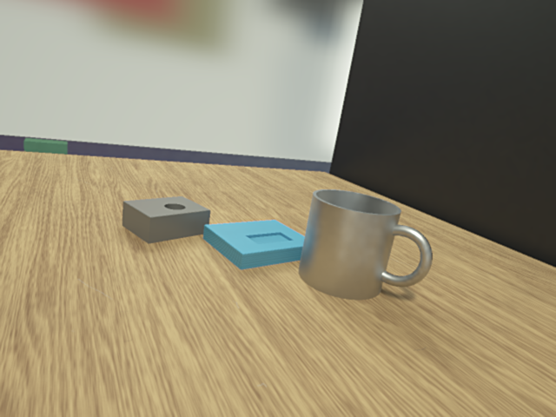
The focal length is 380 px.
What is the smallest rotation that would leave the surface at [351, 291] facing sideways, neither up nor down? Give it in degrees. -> 0 deg
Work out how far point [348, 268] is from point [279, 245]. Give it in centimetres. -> 8.7 cm
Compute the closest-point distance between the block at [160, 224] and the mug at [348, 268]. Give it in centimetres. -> 11.7 cm
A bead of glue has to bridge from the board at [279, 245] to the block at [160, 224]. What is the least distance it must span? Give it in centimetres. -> 1.1 cm
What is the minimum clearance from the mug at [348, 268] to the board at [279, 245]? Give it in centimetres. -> 0.6 cm
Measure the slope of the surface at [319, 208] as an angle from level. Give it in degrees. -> 90 deg
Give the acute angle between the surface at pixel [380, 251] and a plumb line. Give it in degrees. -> 0 deg
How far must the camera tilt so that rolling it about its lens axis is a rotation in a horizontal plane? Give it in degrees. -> 75 deg
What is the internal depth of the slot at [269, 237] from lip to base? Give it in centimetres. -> 0.3 cm
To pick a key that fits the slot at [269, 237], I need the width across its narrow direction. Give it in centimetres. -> 2.4 cm
